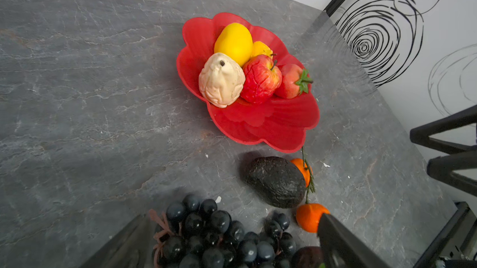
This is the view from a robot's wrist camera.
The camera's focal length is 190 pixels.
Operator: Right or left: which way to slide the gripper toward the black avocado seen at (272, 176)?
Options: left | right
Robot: right
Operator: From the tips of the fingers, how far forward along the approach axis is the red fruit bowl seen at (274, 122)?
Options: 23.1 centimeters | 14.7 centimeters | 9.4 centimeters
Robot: 23.1 centimeters
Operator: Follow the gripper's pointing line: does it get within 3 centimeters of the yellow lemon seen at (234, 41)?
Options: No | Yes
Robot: No
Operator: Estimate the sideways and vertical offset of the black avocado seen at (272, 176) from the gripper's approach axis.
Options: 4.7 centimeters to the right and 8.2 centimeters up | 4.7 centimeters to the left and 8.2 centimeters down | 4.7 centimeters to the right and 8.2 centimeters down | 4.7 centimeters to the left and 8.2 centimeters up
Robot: 4.7 centimeters to the right and 8.2 centimeters down
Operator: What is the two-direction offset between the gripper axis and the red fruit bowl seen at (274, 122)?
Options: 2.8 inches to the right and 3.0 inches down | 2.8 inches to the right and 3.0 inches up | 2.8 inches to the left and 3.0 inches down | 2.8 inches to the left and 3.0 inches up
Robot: 2.8 inches to the right and 3.0 inches down
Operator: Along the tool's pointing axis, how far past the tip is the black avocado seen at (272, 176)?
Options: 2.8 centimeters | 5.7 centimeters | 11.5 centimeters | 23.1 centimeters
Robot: 11.5 centimeters
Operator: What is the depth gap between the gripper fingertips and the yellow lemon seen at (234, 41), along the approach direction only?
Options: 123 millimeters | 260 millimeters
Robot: 260 millimeters
